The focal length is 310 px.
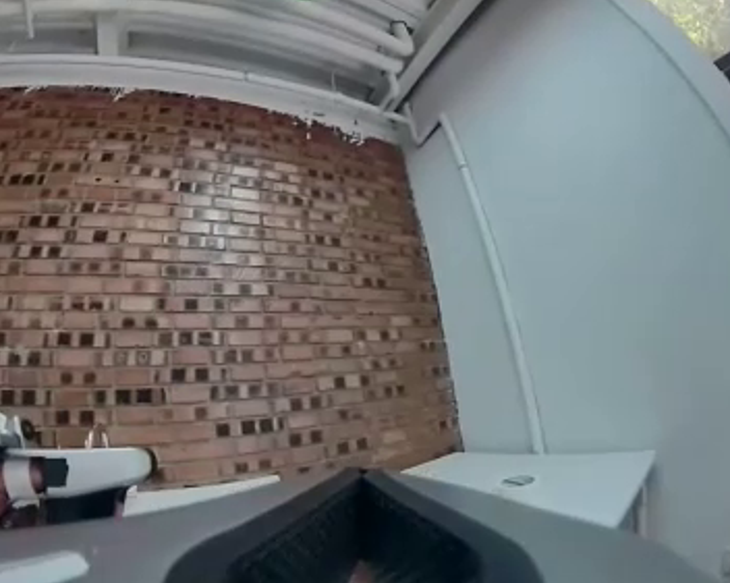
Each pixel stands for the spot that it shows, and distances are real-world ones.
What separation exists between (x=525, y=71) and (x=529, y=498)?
1509mm

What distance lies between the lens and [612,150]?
80.8cm

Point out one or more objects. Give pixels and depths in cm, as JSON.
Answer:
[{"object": "tape", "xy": [519, 478], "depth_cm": 63.8}]

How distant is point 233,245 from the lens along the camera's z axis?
3.718 ft

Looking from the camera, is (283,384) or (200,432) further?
(283,384)

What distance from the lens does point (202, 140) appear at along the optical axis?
122.8cm

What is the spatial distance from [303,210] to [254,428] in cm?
90.1

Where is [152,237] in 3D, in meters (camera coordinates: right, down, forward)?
(-0.756, -0.202, 0.997)

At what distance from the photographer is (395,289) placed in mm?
1425

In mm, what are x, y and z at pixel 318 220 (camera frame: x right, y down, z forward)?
(-203, -310, 1360)

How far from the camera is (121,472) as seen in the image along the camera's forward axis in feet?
0.525

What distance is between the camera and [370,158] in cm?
167.8

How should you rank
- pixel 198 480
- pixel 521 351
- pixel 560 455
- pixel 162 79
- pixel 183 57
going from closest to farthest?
pixel 198 480
pixel 560 455
pixel 521 351
pixel 162 79
pixel 183 57

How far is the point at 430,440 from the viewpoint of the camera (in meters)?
1.230

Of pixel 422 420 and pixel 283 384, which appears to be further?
pixel 422 420

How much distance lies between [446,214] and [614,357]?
97.8cm

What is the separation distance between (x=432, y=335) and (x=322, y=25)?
158.9cm

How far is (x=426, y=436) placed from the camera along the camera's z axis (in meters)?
1.227
